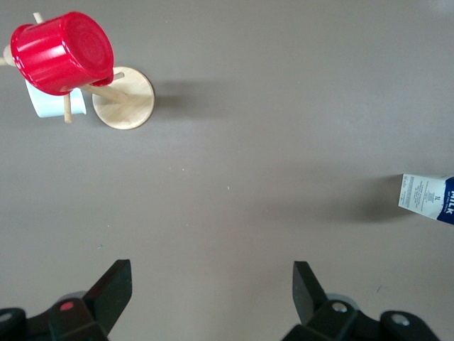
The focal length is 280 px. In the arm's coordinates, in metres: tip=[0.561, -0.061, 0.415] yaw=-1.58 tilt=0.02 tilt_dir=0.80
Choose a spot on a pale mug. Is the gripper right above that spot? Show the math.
Pale mug: at (51, 103)
Going straight down, the gripper lands at: (227, 187)
Gap right in the image ≈ -0.251 m
Gap up in the image ≈ 0.153 m
Image right, in the arm's axes = (cos(yaw), sin(yaw)) = (cos(-1.58), sin(-1.58)) = (-0.009, -1.000)
Image up, in the arm's axes = (-sin(yaw), cos(yaw)) = (1.000, -0.009)
Move = gap right · image right + gap up · image up = -0.251 · (-0.009, -1.000) + 0.153 · (1.000, -0.009) = (0.155, 0.250) m
Target = tip + move = (0.561, -0.061) + (0.155, 0.250) = (0.716, 0.189) m
Length of the move = √(0.155² + 0.250²) = 0.294 m
Lined up (within 0.02 m)? 0.294 ≥ 0.02, so no
